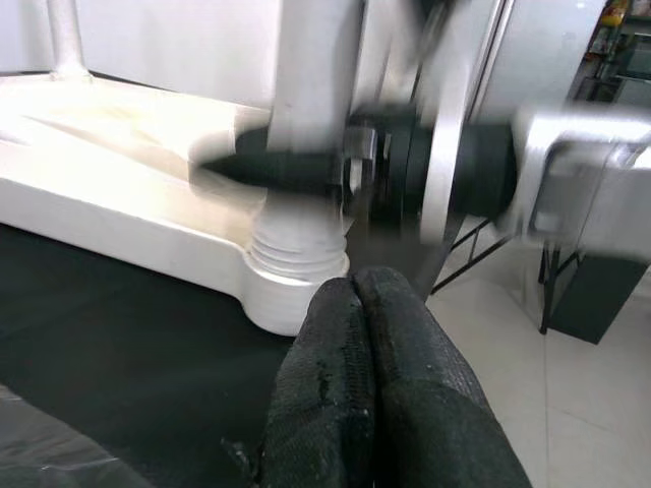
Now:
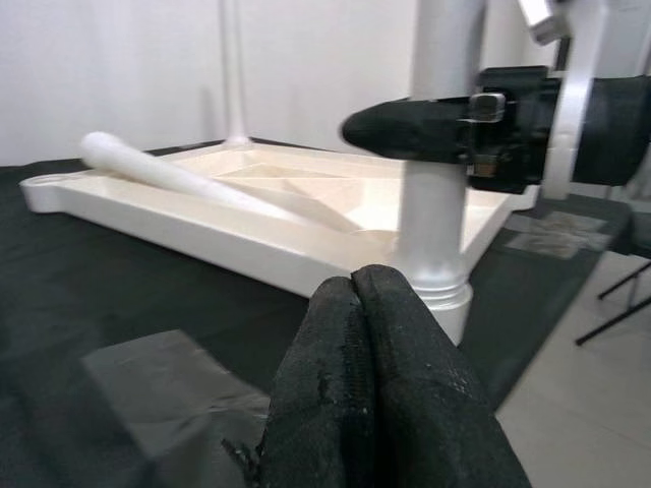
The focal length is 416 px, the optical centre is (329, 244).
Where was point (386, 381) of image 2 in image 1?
on the gripper
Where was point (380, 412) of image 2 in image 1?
on the gripper
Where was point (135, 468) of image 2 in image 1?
out of view
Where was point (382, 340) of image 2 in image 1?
on the gripper
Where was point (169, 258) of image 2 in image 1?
out of view
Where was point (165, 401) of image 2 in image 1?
out of view
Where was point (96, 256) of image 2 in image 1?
out of view
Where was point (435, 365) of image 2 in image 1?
on the gripper
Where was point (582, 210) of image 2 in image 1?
hidden
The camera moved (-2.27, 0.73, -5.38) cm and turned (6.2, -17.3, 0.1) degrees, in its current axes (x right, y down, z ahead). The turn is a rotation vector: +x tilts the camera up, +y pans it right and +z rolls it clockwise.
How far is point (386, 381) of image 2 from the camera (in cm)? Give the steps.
In image 1: it moves with the camera, so can't triangulate
Depth by eye ≈ 6.3 cm
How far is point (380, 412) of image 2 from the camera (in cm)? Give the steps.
In image 1: it moves with the camera, so can't triangulate
Depth by eye ≈ 6.2 cm
